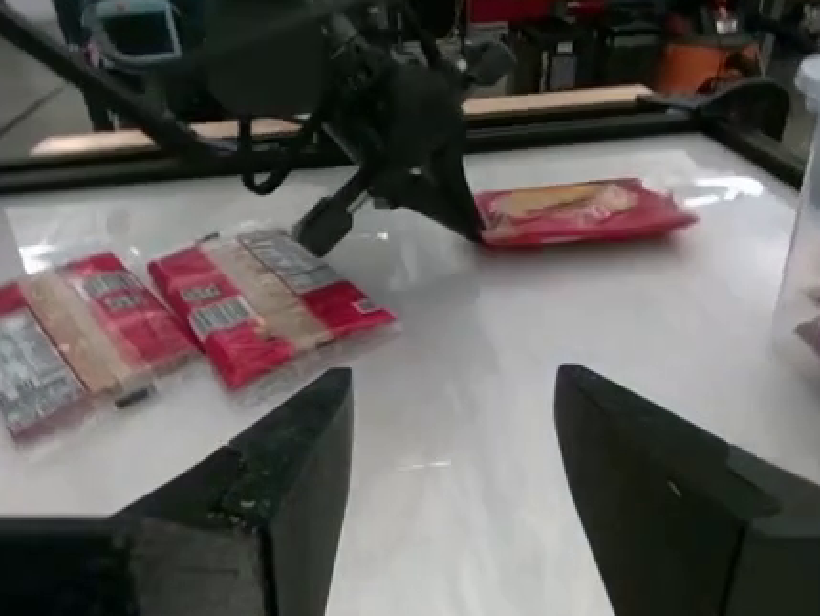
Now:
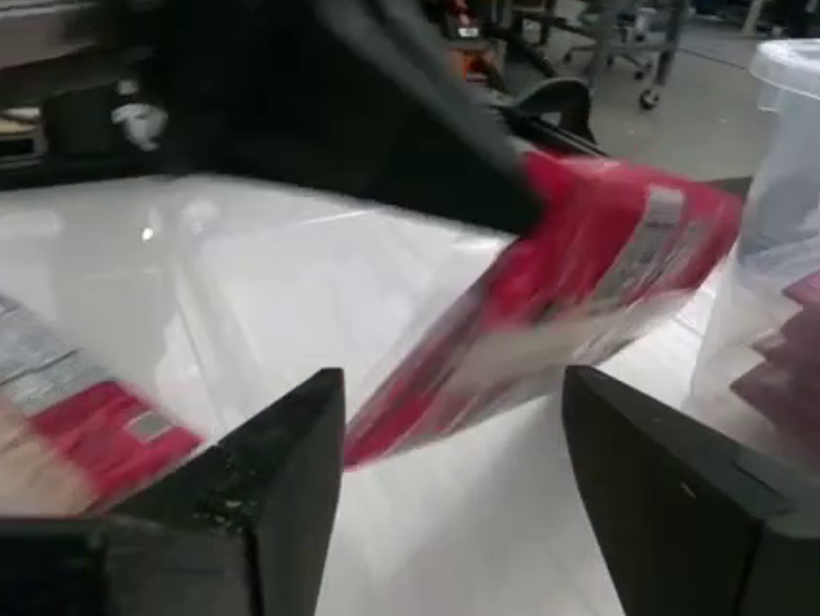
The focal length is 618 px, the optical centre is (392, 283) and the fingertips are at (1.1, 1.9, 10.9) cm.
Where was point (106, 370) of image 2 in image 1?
[342, 275]
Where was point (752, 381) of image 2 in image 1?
[810, 327]
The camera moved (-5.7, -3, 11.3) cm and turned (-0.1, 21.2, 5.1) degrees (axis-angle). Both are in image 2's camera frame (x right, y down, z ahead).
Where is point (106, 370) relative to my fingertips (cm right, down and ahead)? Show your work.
Match in image 1: (342, 275)
Lens distortion: small
Corrected for the turn = (342, 275) rotated by (0.1, -21.2, -5.1) degrees = (93, 289)
Shift in y = 289 - 370 = -81 px
Pixels from centre = 289 - 283 = 6 px
Depth = (focal length * move down - pixels from centre * move ahead) / shift = (618 * (-3) - 6 * 11.3) / (-81) = (-1854 - 67.8) / (-81) = -1921.8 / (-81) = 23.7 cm
Right of the camera = (x - centre x) * depth / focal length = (106 - 392) * 23.7 / 618 = -11.0 cm
Down from the camera = (y - centre y) * depth / focal length = (370 - 283) * 23.7 / 618 = 3.3 cm
Offset = (right, down, depth) - fingertips = (-11.0, 3.3, 23.7) - (1.1, 1.9, 10.9) = (-12.1, 1.4, 12.8) cm
If I closed now, would that point be between the fingertips? no
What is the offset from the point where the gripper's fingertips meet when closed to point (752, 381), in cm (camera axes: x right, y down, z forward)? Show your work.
Match in image 1: (810, 327)
Lens distortion: small
Corrected for the turn = (810, 327) rotated by (0.1, -21.2, -5.1) degrees = (535, 297)
Shift in x = 535 - 752 = -217 px
Pixels from centre = 535 - 392 = 143 px
Depth = (focal length * move right - pixels from centre * move ahead) / shift = (618 * (-5.7) - 143 * 11.3) / (-217) = (-3522.6 - 1615.9) / (-217) = -5138.5 / (-217) = 23.7 cm
Right of the camera = (x - centre x) * depth / focal length = (752 - 392) * 23.7 / 618 = 13.8 cm
Down from the camera = (y - centre y) * depth / focal length = (381 - 283) * 23.7 / 618 = 3.8 cm
Offset = (right, down, depth) - fingertips = (13.8, 3.8, 23.7) - (1.1, 1.9, 10.9) = (12.7, 1.9, 12.8) cm
If I closed now, would that point be between the fingertips? no
